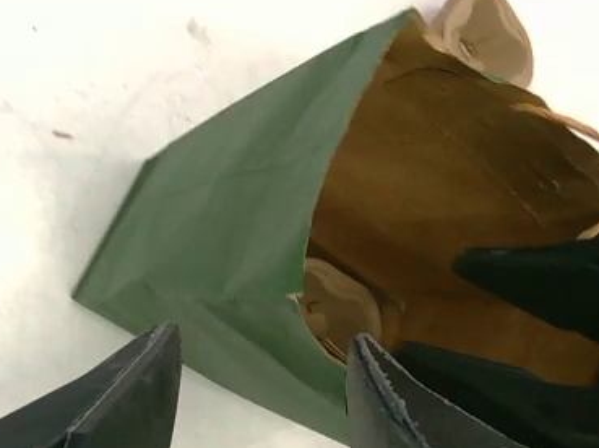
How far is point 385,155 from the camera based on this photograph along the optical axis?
33.0 cm

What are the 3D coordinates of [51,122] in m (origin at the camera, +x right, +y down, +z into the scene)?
(-0.160, -0.065, 0.410)

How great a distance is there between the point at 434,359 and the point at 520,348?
0.360ft

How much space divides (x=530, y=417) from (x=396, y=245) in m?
0.197

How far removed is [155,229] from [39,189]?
143 mm

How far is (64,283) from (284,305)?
0.875ft

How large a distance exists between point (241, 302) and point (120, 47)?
11.75 inches

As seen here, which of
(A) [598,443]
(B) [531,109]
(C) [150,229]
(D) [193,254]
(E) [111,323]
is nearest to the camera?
(A) [598,443]

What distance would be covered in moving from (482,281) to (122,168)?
253mm

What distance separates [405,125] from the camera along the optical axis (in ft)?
0.998

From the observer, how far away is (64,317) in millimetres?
402

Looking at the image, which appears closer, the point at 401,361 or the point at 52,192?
the point at 401,361

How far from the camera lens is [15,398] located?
1.248ft

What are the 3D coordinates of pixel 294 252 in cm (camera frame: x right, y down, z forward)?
(-0.1, 0.8, 18.0)

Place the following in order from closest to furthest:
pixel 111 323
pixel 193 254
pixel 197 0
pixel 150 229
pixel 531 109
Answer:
1. pixel 193 254
2. pixel 531 109
3. pixel 150 229
4. pixel 111 323
5. pixel 197 0

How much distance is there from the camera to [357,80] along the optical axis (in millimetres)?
200

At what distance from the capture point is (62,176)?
0.411 m

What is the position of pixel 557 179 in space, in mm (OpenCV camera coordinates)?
(116, -20, 292)

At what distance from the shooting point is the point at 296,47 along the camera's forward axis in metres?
0.523

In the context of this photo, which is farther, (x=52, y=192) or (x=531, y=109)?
(x=52, y=192)

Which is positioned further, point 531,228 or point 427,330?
point 427,330

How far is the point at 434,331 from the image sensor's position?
0.421 m

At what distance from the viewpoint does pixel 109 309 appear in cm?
37.1
